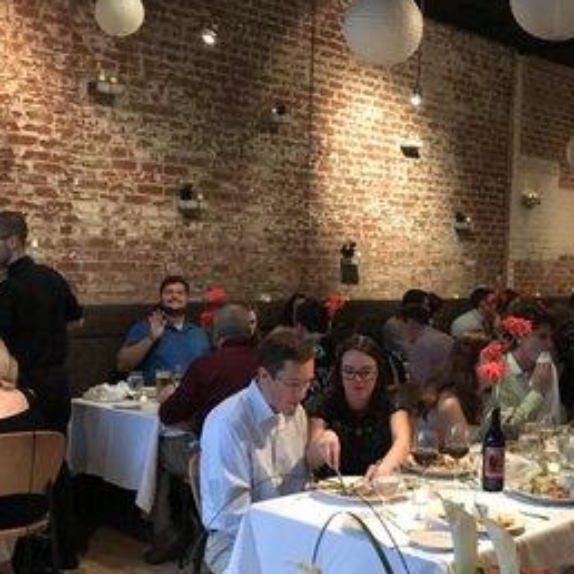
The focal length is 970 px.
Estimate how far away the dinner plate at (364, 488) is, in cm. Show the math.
Endpoints: (310, 491), (408, 489)
Real size ≈ 34.1 cm
Size in the image = sqrt((408 - 310)^2 + (491 - 489)^2) = 98 px
Depth = focal length * real size / size in the image = 970 * 34.1 / 98 = 337.5 cm
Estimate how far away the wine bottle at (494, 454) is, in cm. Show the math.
Endpoints: (494, 407), (493, 492)
Real size ≈ 31.3 cm
Size in the image = sqrt((494 - 493)^2 + (492 - 407)^2) = 85 px
Depth = focal length * real size / size in the image = 970 * 31.3 / 85 = 357.2 cm
